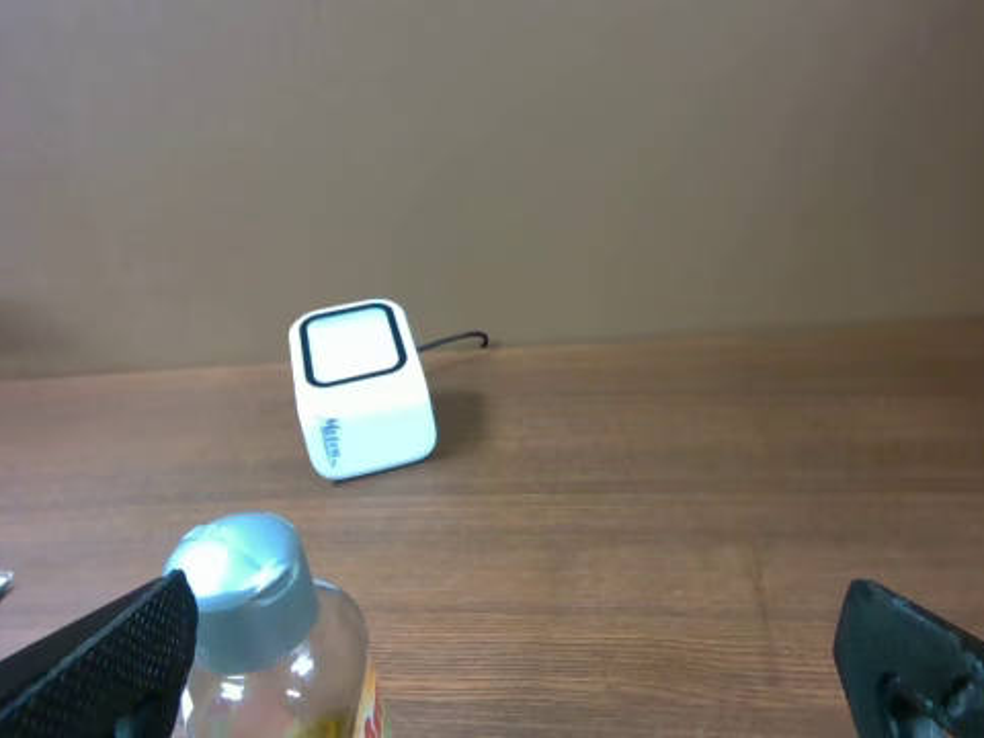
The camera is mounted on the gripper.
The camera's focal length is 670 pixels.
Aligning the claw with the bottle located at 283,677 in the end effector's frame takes 5.5 cm left and 5.9 cm down.
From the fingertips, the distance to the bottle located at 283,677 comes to 8.9 cm.
